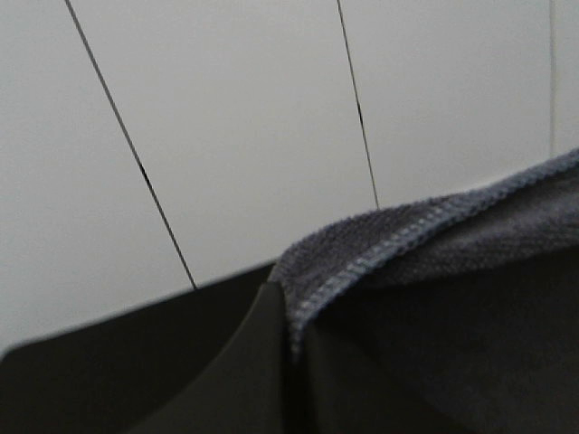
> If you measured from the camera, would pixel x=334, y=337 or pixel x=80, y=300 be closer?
pixel x=334, y=337
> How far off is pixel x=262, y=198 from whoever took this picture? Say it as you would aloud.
eighty-two centimetres
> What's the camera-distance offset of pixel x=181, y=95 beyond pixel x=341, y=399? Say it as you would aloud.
sixty-four centimetres
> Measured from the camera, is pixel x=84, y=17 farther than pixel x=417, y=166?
nope
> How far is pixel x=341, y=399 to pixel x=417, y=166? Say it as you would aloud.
eighty-eight centimetres
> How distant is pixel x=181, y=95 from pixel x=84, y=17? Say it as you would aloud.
seventeen centimetres
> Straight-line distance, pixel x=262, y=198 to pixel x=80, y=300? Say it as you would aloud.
thirty-seven centimetres
